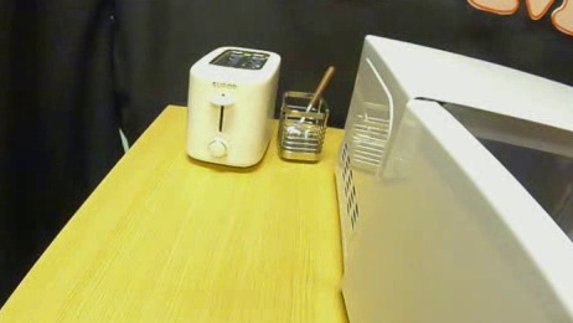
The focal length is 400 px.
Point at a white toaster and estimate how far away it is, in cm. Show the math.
Position in the image: (232, 106)
Endpoints: (185, 102), (272, 112)
Size in pixels = √((272 - 185)² + (112 - 102)²) = 88 px
Physical size ≈ 12.6 cm
Distance = focal length · physical size / size in pixels = 400 · 12.6 / 88 = 57.3 cm
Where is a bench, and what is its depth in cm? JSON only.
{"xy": [168, 272], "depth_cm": 39.4}
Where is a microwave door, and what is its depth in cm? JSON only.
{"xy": [502, 322], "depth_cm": 13.3}
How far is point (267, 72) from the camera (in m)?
0.554
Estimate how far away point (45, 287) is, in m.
0.343
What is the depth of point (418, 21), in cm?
65.2
